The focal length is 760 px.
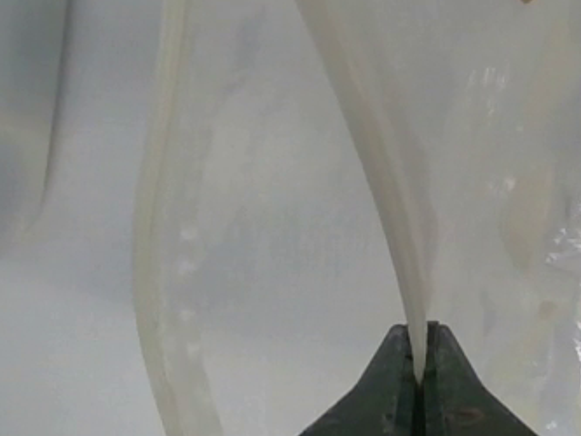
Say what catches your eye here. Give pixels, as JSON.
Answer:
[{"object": "zipper", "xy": [395, 199]}]

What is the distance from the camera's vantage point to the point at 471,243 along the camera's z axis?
0.30 m

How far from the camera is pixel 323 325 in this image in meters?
0.35

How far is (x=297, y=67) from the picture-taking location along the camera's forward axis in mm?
322

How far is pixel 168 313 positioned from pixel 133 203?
5.6cm

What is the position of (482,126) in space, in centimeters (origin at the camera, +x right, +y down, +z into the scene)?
(7.6, -3.7, 29.4)

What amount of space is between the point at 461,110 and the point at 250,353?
15.5cm

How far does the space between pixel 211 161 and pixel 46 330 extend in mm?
133

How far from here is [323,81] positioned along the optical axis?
320 mm

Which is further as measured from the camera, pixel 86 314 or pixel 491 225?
pixel 86 314

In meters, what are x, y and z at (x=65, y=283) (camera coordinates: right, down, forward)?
(-0.109, 0.032, 0.391)

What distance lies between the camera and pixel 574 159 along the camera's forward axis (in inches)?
10.94

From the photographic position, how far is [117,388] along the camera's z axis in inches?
15.68

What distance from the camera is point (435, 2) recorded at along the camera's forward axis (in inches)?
11.48

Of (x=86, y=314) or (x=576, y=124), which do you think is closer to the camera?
(x=576, y=124)

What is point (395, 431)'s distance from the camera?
9.0 cm

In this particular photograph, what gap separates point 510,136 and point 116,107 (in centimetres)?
17.5
